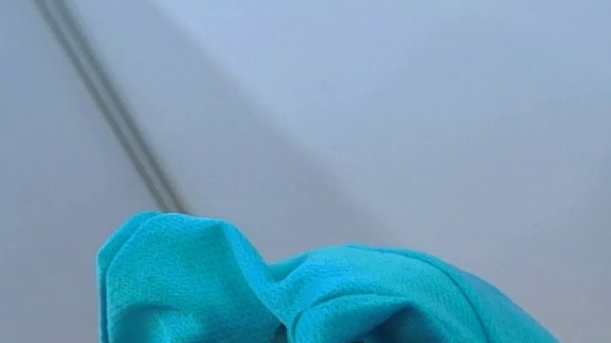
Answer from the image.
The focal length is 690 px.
<question>Estimate the distance that separates pixel 347,132 and pixel 42,72.
A: 21 cm
B: 43 cm
C: 89 cm</question>
<answer>B</answer>
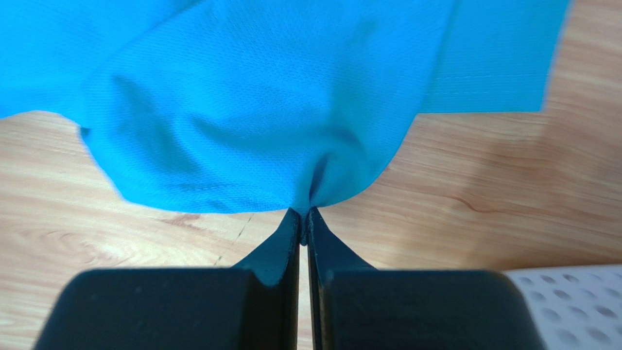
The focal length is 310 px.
<question>Estimate the distance that separates pixel 455,199 and pixel 394,146.
A: 9 cm
B: 5 cm</question>
<answer>B</answer>
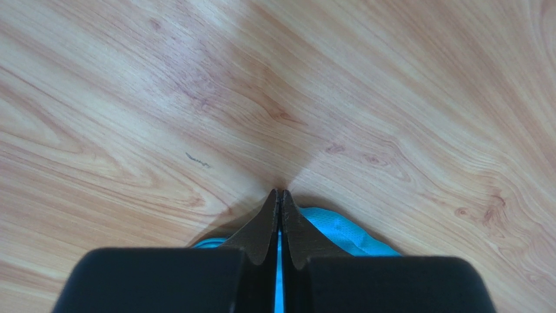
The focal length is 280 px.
<question>Estimate the distance that separates pixel 355,223 and pixel 164,279.
A: 8 cm
B: 15 cm
C: 30 cm</question>
<answer>B</answer>
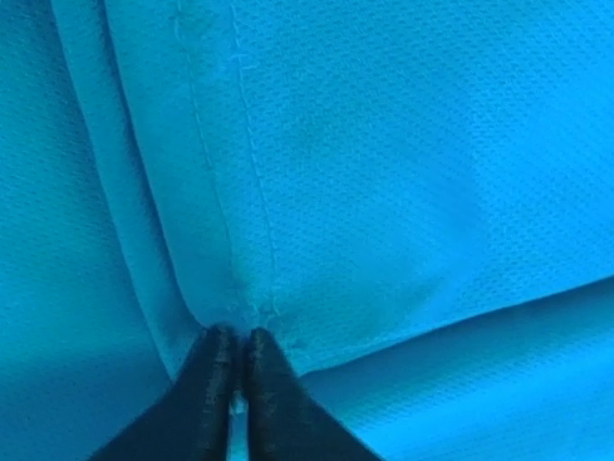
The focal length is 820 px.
<question>Estimate the distance that separates pixel 58,195 and pixel 446,112.
A: 14 cm
B: 7 cm
C: 64 cm
D: 30 cm</question>
<answer>B</answer>
